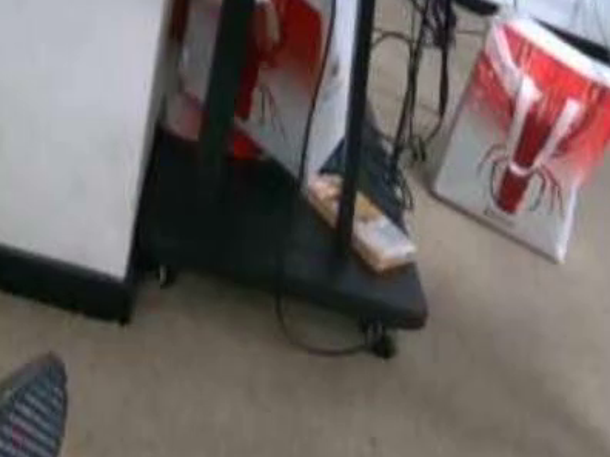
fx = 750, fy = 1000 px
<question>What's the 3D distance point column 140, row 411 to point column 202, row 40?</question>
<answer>roughly 0.448 meters</answer>
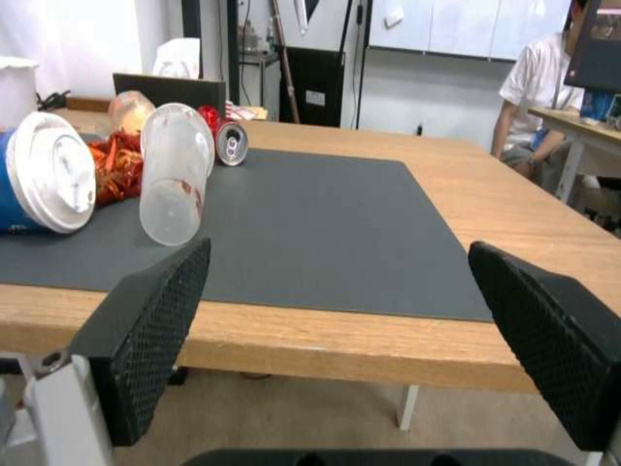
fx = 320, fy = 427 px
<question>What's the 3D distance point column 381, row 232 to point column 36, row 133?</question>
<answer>roughly 0.337 meters</answer>
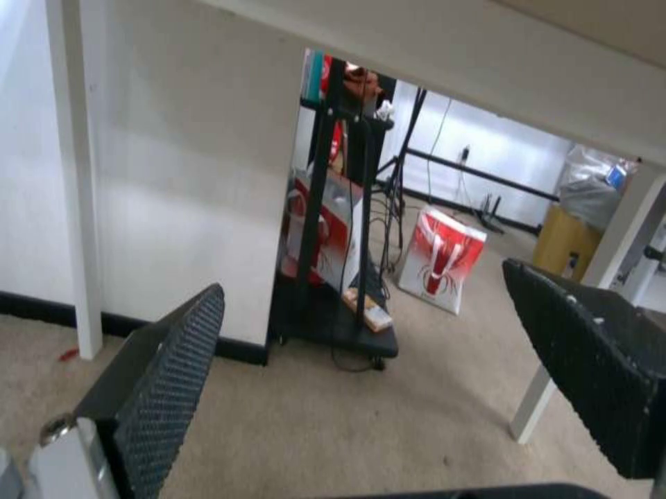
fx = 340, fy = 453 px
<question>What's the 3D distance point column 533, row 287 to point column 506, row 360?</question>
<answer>roughly 1.401 meters</answer>
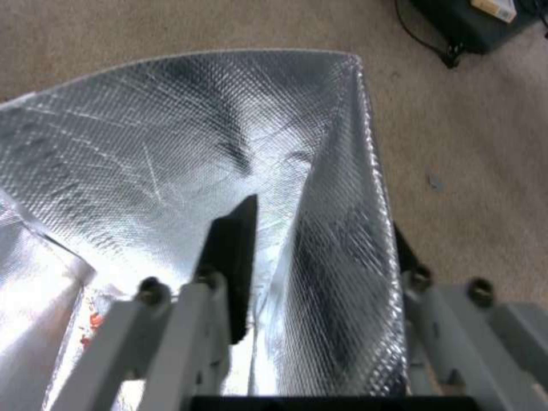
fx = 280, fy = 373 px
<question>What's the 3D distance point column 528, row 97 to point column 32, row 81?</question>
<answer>roughly 0.921 meters</answer>
